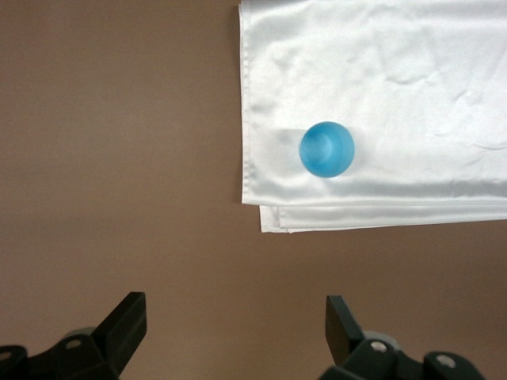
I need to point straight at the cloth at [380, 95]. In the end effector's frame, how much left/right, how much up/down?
8.1 inches right and 7.4 inches up
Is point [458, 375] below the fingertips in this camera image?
yes
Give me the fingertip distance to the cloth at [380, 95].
17.1 inches
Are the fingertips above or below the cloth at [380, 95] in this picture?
below
